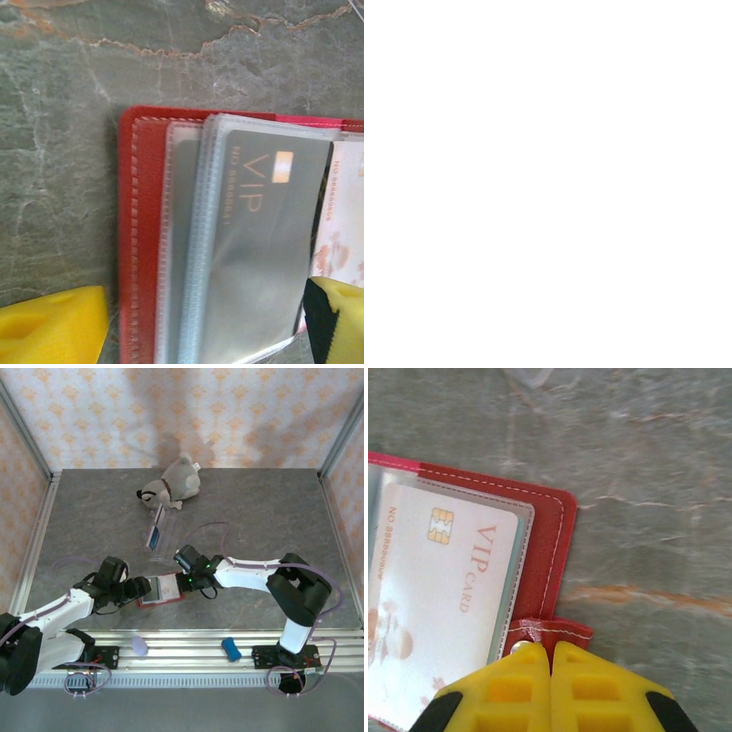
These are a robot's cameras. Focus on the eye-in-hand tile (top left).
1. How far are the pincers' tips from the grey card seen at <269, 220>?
3.2 cm
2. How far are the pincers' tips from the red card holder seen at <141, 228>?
3.0 cm
